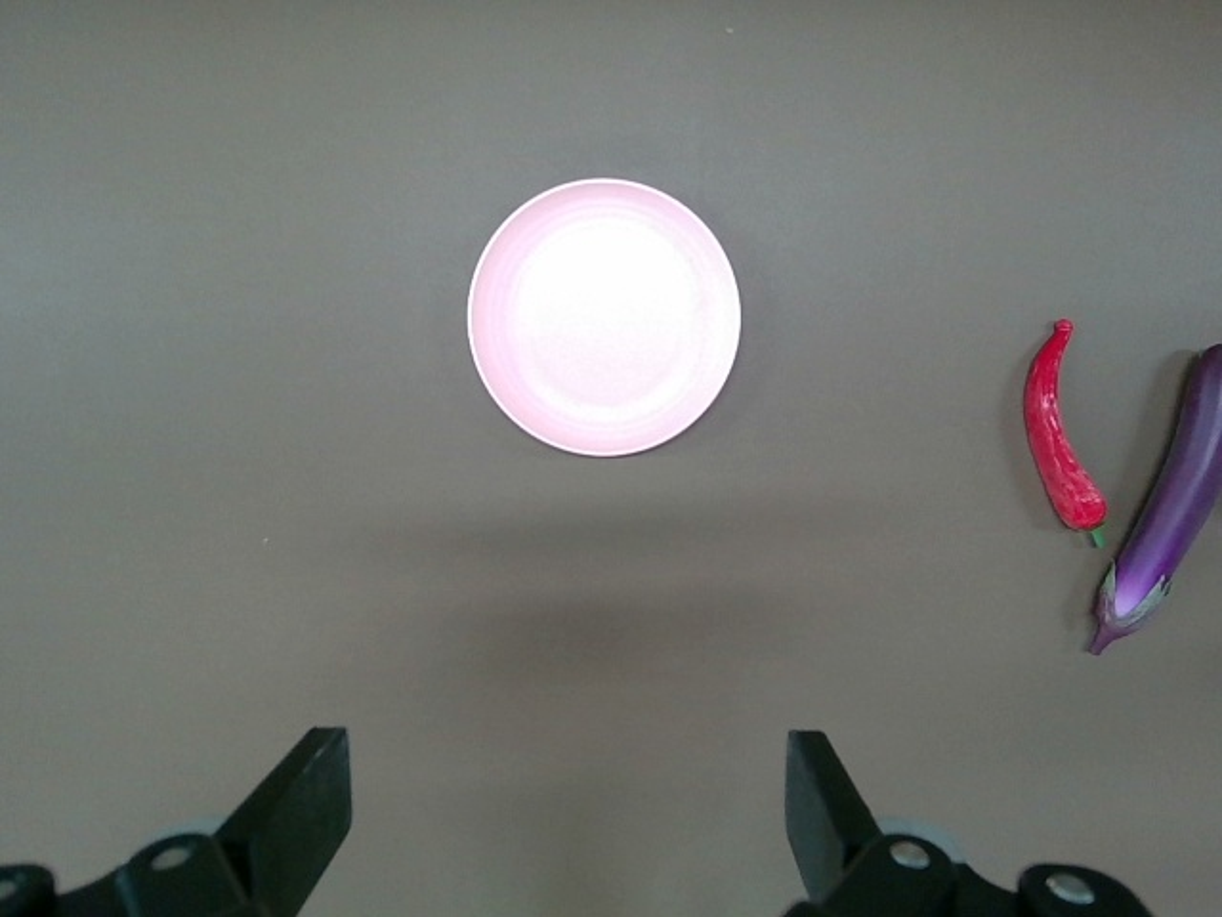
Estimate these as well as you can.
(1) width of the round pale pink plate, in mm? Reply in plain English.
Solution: Measured across, the round pale pink plate comes to 198 mm.
